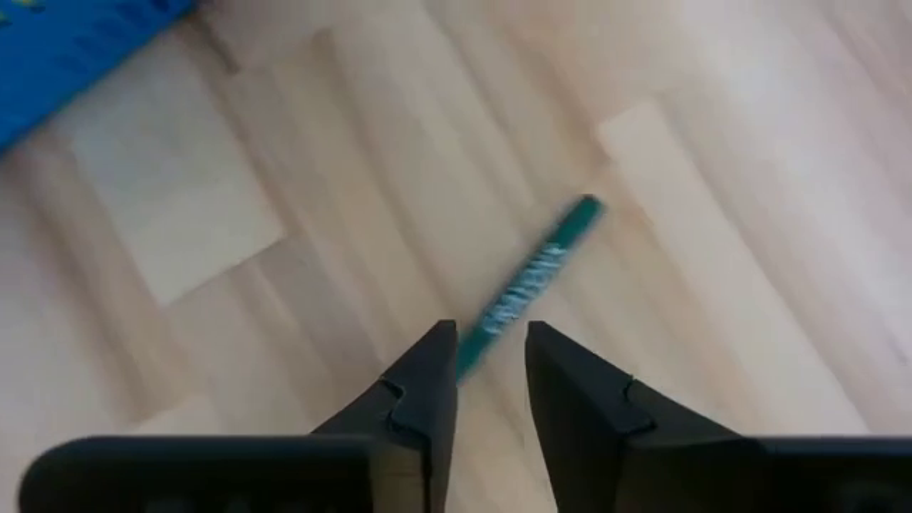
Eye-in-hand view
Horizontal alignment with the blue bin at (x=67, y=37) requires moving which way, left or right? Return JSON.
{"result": "left"}

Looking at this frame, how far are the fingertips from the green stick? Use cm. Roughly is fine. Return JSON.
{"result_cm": 3}

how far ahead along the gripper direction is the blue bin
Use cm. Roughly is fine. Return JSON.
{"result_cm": 2}

